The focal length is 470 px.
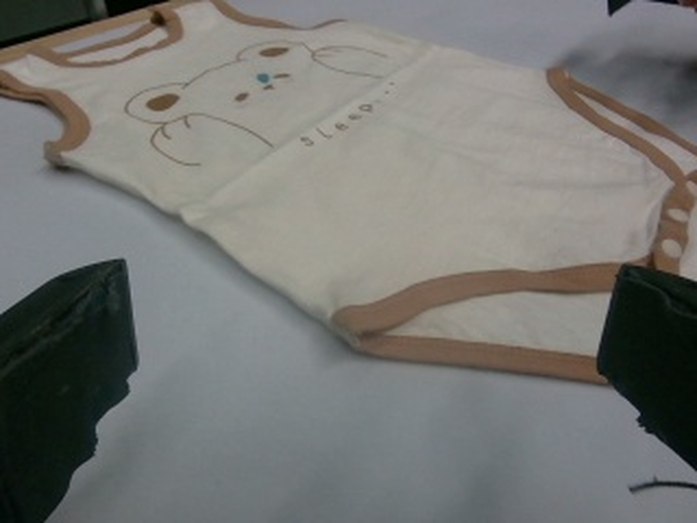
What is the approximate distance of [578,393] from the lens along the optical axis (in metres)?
0.159

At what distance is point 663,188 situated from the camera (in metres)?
0.244

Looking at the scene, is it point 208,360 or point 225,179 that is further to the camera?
point 225,179

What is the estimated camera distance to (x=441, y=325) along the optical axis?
175 mm

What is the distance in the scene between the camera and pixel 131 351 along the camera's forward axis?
8.5 centimetres

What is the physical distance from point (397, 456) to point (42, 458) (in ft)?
0.335

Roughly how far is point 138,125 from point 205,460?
0.709 feet

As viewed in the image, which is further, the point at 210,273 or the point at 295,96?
the point at 295,96

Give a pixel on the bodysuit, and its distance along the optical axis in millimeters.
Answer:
(428,186), 239 millimeters

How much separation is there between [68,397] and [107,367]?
11 mm

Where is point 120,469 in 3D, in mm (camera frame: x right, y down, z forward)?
(-66, 60, 133)

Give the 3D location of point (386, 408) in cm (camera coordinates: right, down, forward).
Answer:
(1.2, 4.7, 15.2)

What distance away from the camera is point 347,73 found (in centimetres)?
34.2

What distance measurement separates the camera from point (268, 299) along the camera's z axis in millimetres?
182

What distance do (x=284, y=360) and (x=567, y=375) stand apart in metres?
0.096

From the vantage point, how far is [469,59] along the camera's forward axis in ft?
1.193

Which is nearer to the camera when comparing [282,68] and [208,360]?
[208,360]

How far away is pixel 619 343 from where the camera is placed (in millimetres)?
85
